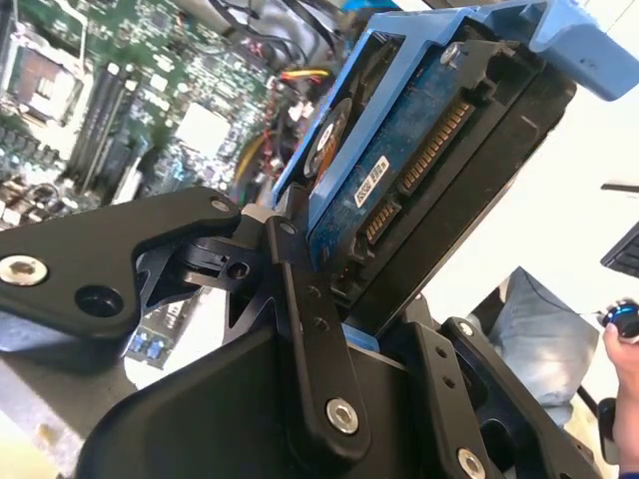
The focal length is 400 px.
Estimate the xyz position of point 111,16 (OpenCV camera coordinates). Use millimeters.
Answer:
(-201, -216, 382)

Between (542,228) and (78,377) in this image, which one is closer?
(78,377)

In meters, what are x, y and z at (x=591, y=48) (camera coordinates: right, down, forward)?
(0.053, -0.036, 0.075)

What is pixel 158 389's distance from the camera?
0.207ft

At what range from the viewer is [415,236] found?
101mm

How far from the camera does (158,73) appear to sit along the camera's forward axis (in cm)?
40.8

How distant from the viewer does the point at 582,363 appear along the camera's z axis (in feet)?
3.194

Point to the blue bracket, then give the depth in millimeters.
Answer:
[559,41], 75 millimeters

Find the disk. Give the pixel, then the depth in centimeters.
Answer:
(419, 170), 10.0 centimeters

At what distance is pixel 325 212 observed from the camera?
0.431 ft

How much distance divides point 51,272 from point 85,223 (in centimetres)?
1.6

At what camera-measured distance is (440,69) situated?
0.103m

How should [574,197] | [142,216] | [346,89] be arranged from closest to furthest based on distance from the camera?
[142,216] < [346,89] < [574,197]

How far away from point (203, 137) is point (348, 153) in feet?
1.146

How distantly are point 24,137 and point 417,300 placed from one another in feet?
1.628

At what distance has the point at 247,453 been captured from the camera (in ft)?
0.200

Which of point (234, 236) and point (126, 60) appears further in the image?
point (126, 60)

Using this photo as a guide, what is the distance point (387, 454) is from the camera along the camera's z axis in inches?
2.85

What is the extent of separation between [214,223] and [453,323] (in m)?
0.077
